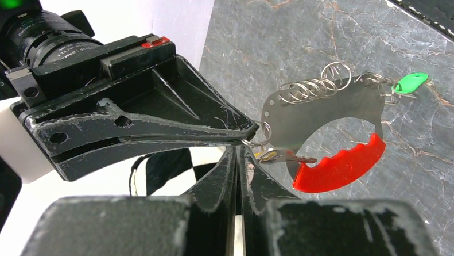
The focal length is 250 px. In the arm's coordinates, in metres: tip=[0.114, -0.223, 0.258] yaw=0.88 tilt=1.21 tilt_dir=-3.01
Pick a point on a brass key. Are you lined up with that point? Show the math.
Brass key: at (278, 155)
Spot straight below the gripper: (445, 115)
Offset right in the picture ≈ -0.010 m
Offset up in the picture ≈ -0.012 m
Picture right, in the arm's axes = (cos(yaw), sin(yaw)) = (cos(0.88), sin(0.88)) = (0.637, 0.771)
Picture up, in the arm's axes = (-sin(yaw), cos(yaw)) = (-0.771, 0.637)
Move = offset right × picture right + offset up × picture up = -0.010 × (0.637, 0.771) + (-0.012) × (-0.771, 0.637) = (0.003, -0.015) m
Goal = tip + move = (0.114, -0.223) + (0.003, -0.015) = (0.117, -0.238) m
Distance to move = √(0.003² + (-0.015)²) = 0.015 m
Lined up (within 0.02 m)? 0.015 < 0.02, so yes
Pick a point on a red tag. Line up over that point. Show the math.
Red tag: at (338, 168)
Spot straight below the gripper: (445, 115)
Offset right in the picture ≈ -0.003 m
Offset up in the picture ≈ -0.031 m
Picture right, in the arm's axes = (cos(yaw), sin(yaw)) = (cos(0.88), sin(0.88)) = (0.637, 0.771)
Picture up, in the arm's axes = (-sin(yaw), cos(yaw)) = (-0.771, 0.637)
Move = offset right × picture right + offset up × picture up = -0.003 × (0.637, 0.771) + (-0.031) × (-0.771, 0.637) = (0.022, -0.022) m
Goal = tip + move = (0.114, -0.223) + (0.022, -0.022) = (0.136, -0.245) m
Distance to move = √(0.022² + (-0.022)²) = 0.031 m
Lined up before moving (within 0.02 m)? 0.031 ≥ 0.02, so no
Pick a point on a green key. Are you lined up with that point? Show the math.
Green key: at (410, 84)
Spot straight below the gripper: (445, 115)
Offset right in the picture ≈ -0.035 m
Offset up in the picture ≈ 0.032 m
Picture right, in the arm's axes = (cos(yaw), sin(yaw)) = (cos(0.88), sin(0.88)) = (0.637, 0.771)
Picture up, in the arm's axes = (-sin(yaw), cos(yaw)) = (-0.771, 0.637)
Move = offset right × picture right + offset up × picture up = -0.035 × (0.637, 0.771) + 0.032 × (-0.771, 0.637) = (-0.047, -0.007) m
Goal = tip + move = (0.114, -0.223) + (-0.047, -0.007) = (0.067, -0.230) m
Distance to move = √((-0.047)² + (-0.007)²) = 0.048 m
Lined up (within 0.02 m)? 0.048 ≥ 0.02, so no
